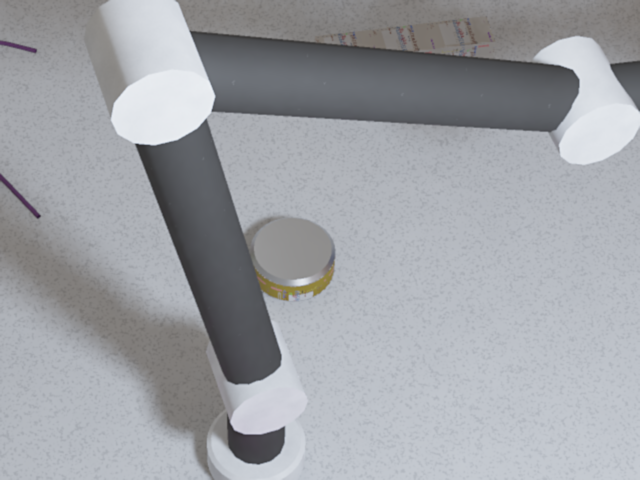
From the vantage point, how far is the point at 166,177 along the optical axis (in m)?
1.151

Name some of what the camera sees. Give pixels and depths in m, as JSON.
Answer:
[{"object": "can", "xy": [293, 259], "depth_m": 1.642}]

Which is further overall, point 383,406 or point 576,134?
point 383,406

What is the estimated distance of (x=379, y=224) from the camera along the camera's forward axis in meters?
1.717

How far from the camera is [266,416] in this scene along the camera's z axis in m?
1.416

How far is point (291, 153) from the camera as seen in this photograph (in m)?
1.771

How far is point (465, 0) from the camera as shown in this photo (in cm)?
192.0

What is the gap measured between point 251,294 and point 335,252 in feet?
1.190

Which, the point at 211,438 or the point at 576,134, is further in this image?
the point at 211,438

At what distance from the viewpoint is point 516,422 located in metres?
1.578

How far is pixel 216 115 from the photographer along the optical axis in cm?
180.0

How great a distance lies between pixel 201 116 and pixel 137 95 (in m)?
0.053

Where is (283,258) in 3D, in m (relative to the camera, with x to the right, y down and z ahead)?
(-0.036, 0.018, 1.642)

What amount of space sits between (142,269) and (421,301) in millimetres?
281

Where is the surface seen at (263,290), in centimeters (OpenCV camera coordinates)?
(-5.6, 5.0, 165.2)

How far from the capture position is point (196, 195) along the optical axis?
3.839 feet

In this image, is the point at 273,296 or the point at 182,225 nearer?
the point at 182,225

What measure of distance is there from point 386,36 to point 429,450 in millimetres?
458
